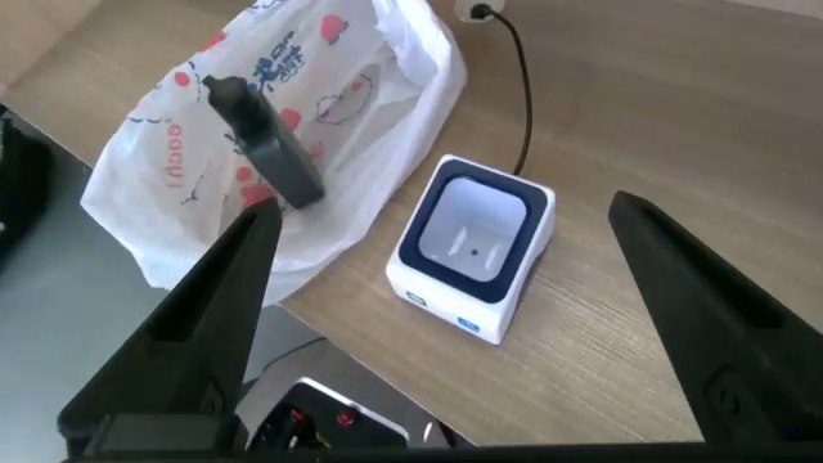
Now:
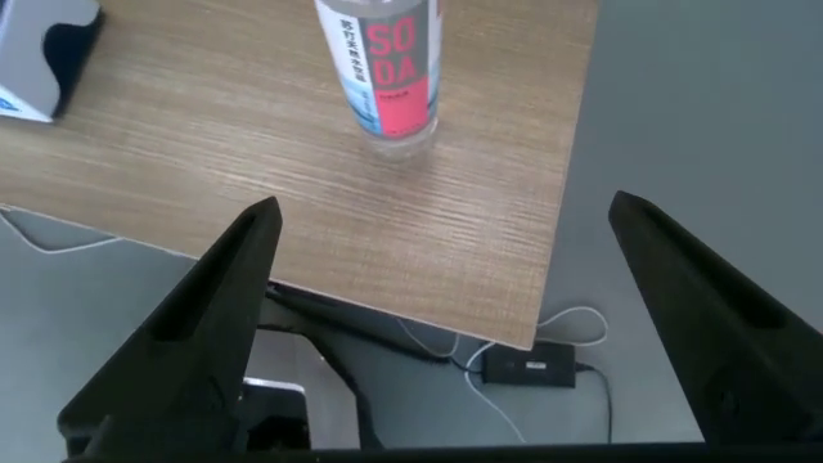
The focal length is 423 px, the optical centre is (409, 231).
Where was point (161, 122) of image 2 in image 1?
[601, 370]
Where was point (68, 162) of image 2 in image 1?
[501, 388]
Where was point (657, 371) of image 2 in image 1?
out of view
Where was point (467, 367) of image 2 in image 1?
out of view
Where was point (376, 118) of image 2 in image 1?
out of view
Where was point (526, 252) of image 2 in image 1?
out of view
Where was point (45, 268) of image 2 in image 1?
[272, 322]
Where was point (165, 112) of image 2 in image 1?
[605, 358]
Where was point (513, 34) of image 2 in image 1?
out of view
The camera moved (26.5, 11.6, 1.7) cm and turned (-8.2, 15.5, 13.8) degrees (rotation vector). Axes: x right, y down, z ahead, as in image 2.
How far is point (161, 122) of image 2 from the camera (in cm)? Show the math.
In image 1: (601, 370)
Lens distortion: small
Without the rotation = (601, 370) rotated by (8.2, -15.5, -13.8) degrees = (490, 266)
Parallax in x = 490 - 161 = 329 px
Pixels from centre = 490 - 409 = 81 px
Depth = (focal length * move right - pixels from centre * move ahead) / parallax = (423 * 26.5 - 81 * 1.7) / 329 = (11209.5 - 137.7) / 329 = 11071.8 / 329 = 33.7 cm
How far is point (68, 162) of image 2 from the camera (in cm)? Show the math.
In image 1: (501, 388)
Lens distortion: small
Without the rotation = (501, 388) rotated by (8.2, -15.5, -13.8) degrees = (410, 308)
Parallax in x = 410 - 68 = 342 px
Pixels from centre = 410 - 409 = 1 px
Depth = (focal length * move right - pixels from centre * move ahead) / parallax = (423 * 26.5 - 1 * 1.7) / 342 = (11209.5 - 1.7) / 342 = 11207.8 / 342 = 32.8 cm
